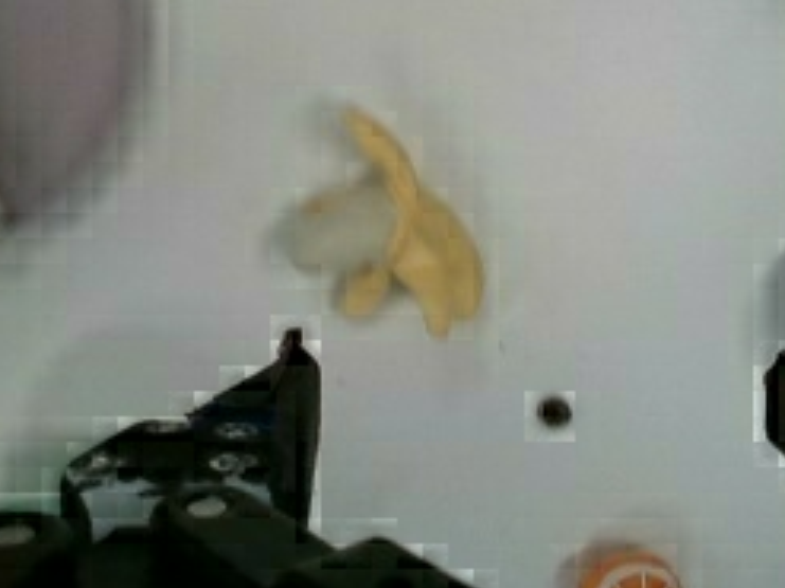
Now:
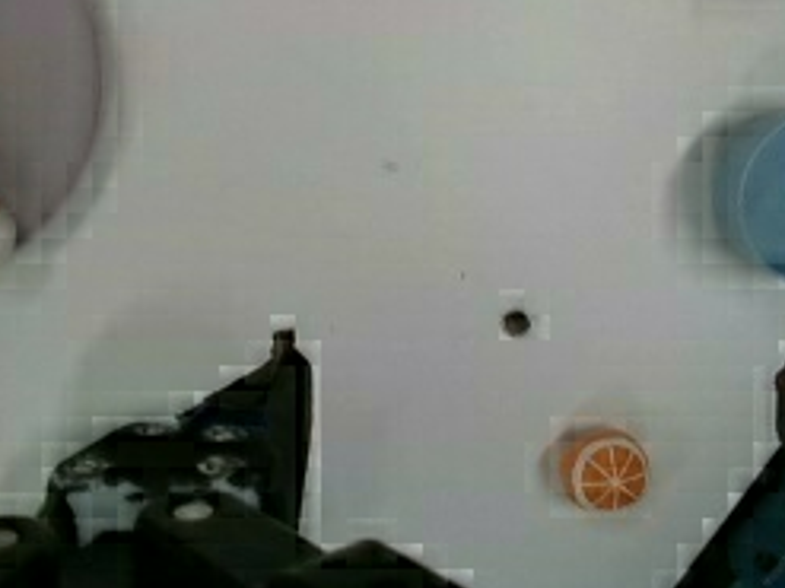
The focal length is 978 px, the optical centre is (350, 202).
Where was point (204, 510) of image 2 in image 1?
on the gripper
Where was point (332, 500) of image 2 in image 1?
hidden
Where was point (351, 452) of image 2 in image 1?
hidden
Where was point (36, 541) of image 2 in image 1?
on the gripper
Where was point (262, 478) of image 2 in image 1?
on the gripper
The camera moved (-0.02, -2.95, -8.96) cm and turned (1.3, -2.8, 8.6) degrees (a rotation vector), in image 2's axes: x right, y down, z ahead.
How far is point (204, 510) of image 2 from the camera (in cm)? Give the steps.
In image 1: it moves with the camera, so can't triangulate
Depth by eye ≈ 10.0 cm
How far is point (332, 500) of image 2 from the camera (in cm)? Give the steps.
In image 1: hidden, so can't triangulate
Depth by eye ≈ 53.2 cm
